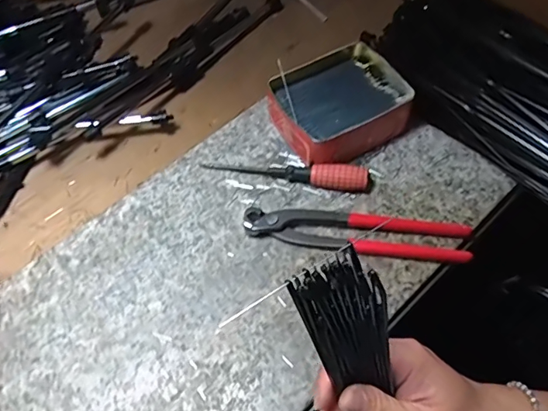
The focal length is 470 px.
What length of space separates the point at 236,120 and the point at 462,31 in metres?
0.26

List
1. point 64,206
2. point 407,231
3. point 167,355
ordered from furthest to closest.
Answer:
point 64,206 > point 407,231 > point 167,355

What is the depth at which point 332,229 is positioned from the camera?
0.43 meters

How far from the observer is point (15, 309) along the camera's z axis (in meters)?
0.40

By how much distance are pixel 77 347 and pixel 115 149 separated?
228mm

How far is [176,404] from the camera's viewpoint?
35.8 cm

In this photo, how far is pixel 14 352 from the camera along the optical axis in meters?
0.38

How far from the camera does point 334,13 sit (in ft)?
2.10

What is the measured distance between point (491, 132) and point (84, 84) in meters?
0.44

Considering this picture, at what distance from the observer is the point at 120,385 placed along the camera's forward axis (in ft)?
1.20

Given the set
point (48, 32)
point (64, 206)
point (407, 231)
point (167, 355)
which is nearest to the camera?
point (167, 355)

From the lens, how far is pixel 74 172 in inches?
20.08

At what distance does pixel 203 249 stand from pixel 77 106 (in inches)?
9.48

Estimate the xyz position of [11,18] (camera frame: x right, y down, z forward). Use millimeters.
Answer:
(-319, -227, 579)

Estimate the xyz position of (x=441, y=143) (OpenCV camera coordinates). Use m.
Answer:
(0.173, -0.064, 0.488)

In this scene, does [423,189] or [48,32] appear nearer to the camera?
[423,189]

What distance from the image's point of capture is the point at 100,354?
379 millimetres

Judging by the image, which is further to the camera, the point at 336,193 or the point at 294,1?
the point at 294,1

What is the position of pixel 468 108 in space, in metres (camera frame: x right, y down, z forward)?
(0.198, -0.098, 0.481)

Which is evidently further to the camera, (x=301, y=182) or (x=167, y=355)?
(x=301, y=182)

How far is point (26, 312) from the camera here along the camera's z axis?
1.319ft

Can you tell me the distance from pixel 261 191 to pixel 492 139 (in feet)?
0.77

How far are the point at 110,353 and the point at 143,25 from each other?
0.44 meters
